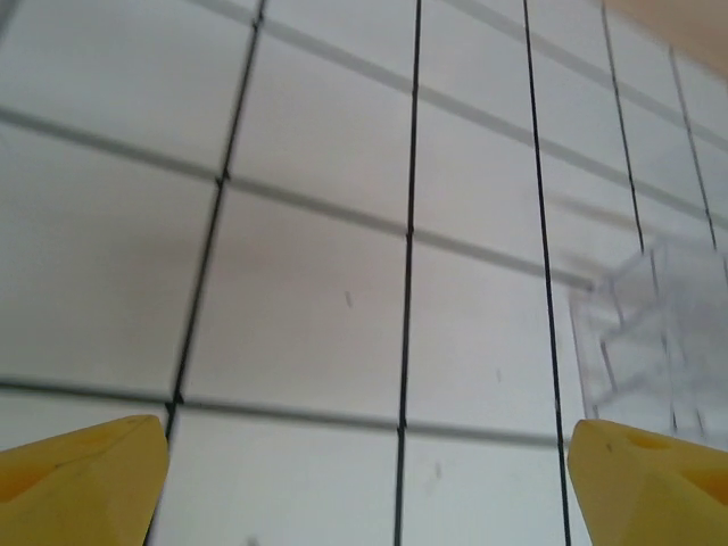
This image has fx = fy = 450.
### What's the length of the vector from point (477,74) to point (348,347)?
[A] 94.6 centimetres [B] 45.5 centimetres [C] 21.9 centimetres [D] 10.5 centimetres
[C] 21.9 centimetres

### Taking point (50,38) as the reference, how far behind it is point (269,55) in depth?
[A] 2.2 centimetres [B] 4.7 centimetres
[B] 4.7 centimetres

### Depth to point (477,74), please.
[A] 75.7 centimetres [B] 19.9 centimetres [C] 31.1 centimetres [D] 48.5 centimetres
[C] 31.1 centimetres

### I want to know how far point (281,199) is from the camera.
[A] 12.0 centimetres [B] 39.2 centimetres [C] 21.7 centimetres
[C] 21.7 centimetres

